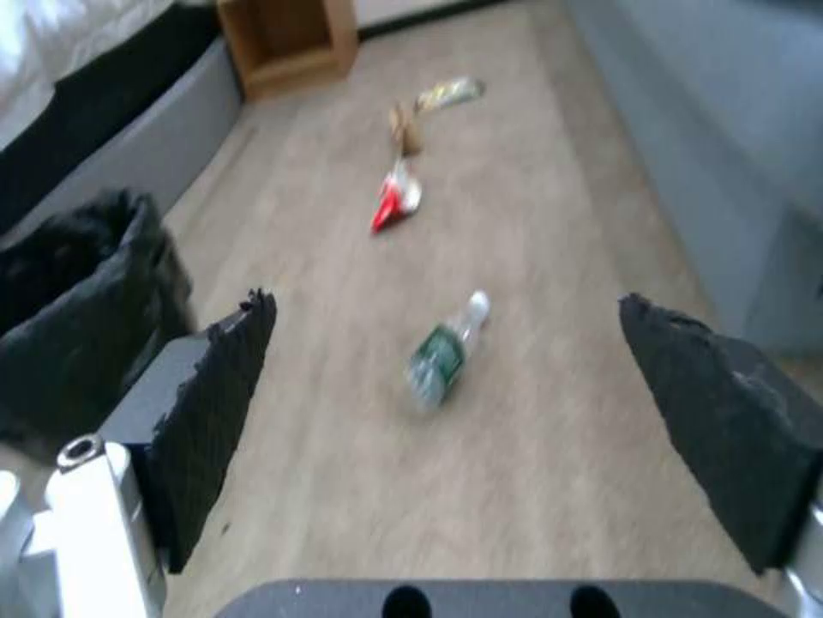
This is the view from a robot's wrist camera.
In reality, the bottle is 2.3 in wide.
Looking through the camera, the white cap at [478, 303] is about 25.4 in away.
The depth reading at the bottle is 21.9 in.
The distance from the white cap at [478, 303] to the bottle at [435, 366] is 5.1 in.
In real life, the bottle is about 7.0 in long.
